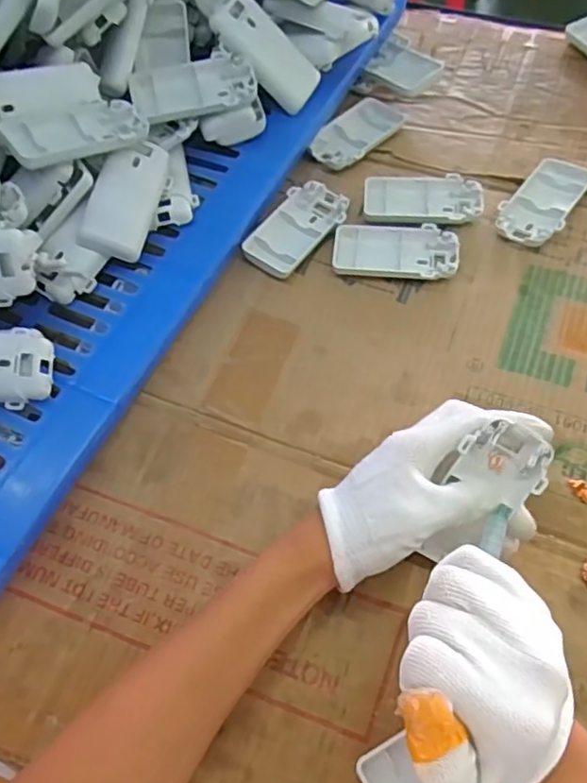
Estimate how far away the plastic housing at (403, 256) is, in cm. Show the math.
Endpoints: (332, 252), (459, 253)
Physical size ≈ 10.0 cm
Apparent size = √((459 − 332)² + (253 − 252)²) = 127 px
Focal length ≈ 620 px
Distance = focal length × physical size ÷ apparent size = 620 × 10.0 ÷ 127 = 48.8 cm
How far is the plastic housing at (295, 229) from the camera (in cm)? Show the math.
Endpoints: (330, 189), (260, 269)
Physical size ≈ 8.6 cm
Apparent size = √((330 − 260)² + (269 − 189)²) = 106 px
Distance = focal length × physical size ÷ apparent size = 620 × 8.6 ÷ 106 = 50.3 cm
